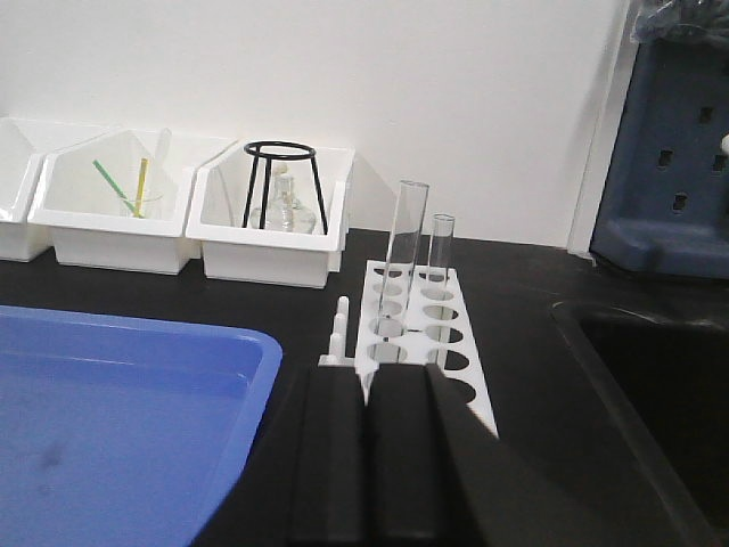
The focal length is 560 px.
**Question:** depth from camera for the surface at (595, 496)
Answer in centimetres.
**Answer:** It's 35.8 cm away.

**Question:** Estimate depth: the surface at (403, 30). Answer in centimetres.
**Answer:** The depth is 70.9 cm.

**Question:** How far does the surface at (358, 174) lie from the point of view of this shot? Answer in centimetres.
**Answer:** 77.9 cm.

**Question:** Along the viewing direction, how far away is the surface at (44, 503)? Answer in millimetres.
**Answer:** It's 316 mm away.

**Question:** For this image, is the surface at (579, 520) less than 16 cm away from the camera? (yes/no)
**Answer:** yes

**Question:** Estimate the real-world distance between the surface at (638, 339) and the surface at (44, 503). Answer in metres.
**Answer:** Approximately 0.562 m.

